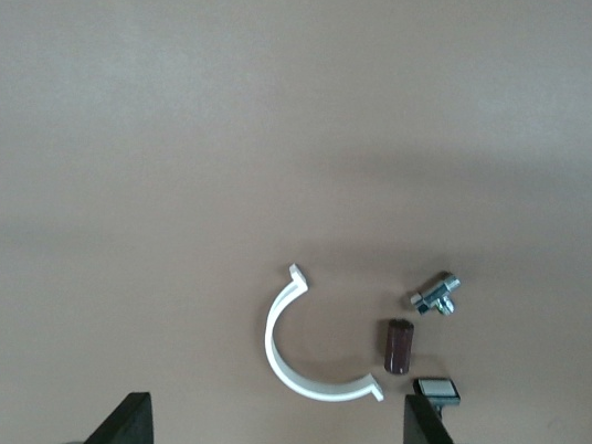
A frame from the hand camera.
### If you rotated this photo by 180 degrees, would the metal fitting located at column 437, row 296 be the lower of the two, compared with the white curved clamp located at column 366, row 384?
yes

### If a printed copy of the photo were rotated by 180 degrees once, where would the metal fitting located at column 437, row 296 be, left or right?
left

